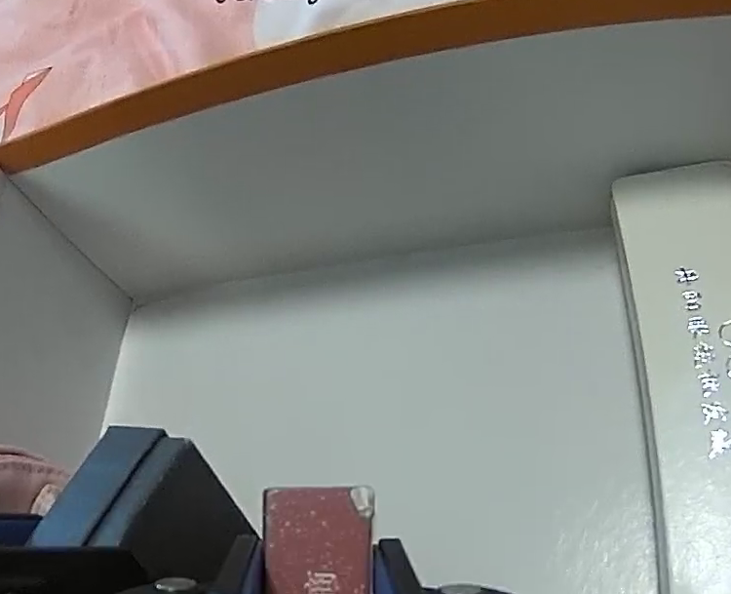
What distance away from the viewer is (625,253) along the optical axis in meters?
0.245

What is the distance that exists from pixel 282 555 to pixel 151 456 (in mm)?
50

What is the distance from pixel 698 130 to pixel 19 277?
266mm

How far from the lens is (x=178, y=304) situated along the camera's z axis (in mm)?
337

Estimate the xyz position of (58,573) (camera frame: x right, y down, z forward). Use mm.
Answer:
(-59, 52, 125)

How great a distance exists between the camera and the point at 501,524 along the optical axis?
23.3 centimetres

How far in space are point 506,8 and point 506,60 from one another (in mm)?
20

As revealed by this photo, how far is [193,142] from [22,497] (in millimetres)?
140

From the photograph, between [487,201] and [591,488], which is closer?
[591,488]

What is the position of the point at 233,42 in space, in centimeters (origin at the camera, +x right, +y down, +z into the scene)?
(-7.6, -15.2, 41.1)

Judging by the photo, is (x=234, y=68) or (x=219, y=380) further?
(x=219, y=380)

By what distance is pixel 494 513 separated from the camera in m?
0.236

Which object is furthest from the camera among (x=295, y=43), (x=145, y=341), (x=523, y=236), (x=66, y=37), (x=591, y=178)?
(x=66, y=37)

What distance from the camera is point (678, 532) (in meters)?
0.185

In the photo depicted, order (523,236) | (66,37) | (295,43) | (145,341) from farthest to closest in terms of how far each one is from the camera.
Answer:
(66,37) → (145,341) → (523,236) → (295,43)

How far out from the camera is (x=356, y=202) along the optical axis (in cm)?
28.3

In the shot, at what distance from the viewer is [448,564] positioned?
0.231 m

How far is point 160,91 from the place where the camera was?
241 mm

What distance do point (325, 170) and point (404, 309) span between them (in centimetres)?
6.5

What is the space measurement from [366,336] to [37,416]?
139 mm

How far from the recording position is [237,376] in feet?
0.992

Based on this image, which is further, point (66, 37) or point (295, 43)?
point (66, 37)

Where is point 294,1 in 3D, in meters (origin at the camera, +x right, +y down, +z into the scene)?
(-0.039, -0.173, 0.401)
